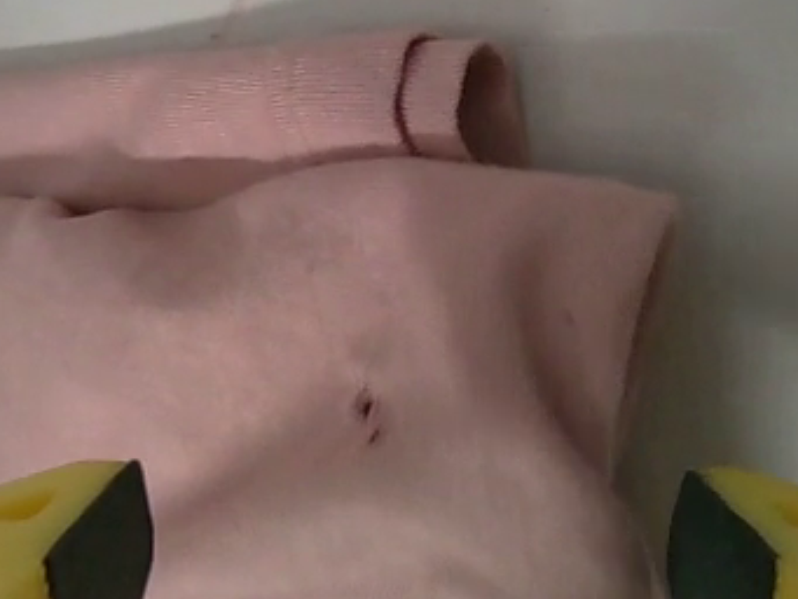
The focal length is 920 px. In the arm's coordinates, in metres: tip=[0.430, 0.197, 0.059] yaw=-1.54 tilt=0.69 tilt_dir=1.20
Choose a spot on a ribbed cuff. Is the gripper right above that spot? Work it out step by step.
Ribbed cuff: pixel (438, 97)
Spot straight below the gripper: (484, 452)
Error right in the image ≈ -0.019 m
Error up in the image ≈ 0.037 m
Image right, in the arm's axes = (cos(yaw), sin(yaw)) = (cos(-1.54), sin(-1.54)) = (0.031, -1.000)
Image up, in the arm's axes = (-sin(yaw), cos(yaw)) = (1.000, 0.031)
Move = error right · image right + error up · image up = -0.019 · (0.031, -1.000) + 0.037 · (1.000, 0.031) = (0.036, 0.020) m
Goal = tip + move = (0.430, 0.197) + (0.036, 0.020) = (0.466, 0.217) m
Distance to move = √(0.036² + 0.020²) = 0.041 m
Lined up (within 0.02 m)? 0.041 ≥ 0.02, so no
